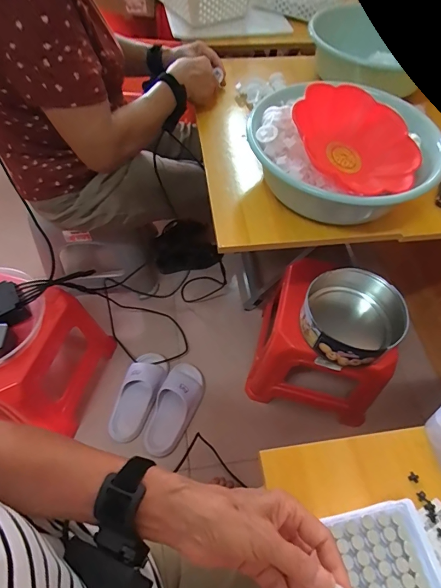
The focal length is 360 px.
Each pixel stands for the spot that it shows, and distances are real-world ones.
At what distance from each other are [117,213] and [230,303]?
0.509 meters

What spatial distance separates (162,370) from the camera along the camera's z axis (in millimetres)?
951

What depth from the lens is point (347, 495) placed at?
0.369 m

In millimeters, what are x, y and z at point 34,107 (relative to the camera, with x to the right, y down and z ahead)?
(-312, -312, 607)

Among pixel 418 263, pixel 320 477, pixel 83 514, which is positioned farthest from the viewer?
pixel 418 263

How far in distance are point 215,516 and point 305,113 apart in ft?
1.829

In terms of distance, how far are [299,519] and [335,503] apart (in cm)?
10.2

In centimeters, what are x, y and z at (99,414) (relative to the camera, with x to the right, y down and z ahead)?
(-31.7, 31.6, 95.3)

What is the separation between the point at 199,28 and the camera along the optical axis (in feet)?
3.575

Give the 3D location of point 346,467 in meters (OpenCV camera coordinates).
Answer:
(0.134, 0.185, 0.386)

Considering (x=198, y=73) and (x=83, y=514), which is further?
(x=198, y=73)

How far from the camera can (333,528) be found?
12.89 inches

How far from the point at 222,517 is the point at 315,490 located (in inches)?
5.94

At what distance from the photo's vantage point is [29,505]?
284mm

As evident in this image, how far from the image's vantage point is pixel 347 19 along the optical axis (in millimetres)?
832

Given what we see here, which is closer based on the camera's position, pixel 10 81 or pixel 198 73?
pixel 10 81

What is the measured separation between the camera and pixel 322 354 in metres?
0.723

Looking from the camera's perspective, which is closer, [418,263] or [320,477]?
[320,477]

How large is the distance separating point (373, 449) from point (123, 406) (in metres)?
0.652

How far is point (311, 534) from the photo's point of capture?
11.06 inches

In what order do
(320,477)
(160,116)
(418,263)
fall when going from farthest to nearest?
(418,263) → (160,116) → (320,477)

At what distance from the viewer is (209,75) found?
2.526ft

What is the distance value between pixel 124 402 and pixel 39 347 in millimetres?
286
